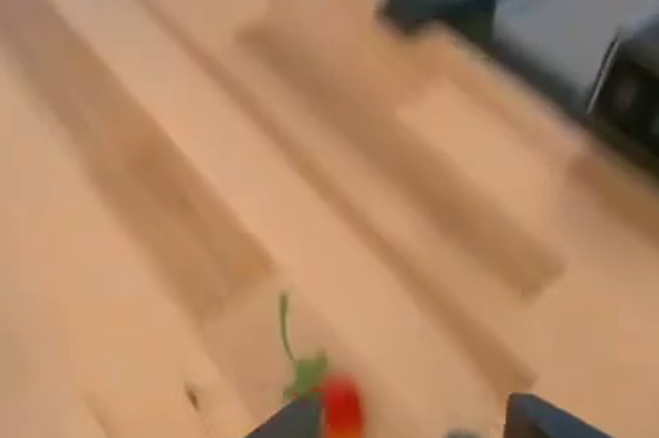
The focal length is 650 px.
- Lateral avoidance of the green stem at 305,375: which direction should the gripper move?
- Right
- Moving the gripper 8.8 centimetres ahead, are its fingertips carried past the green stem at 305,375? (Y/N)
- N
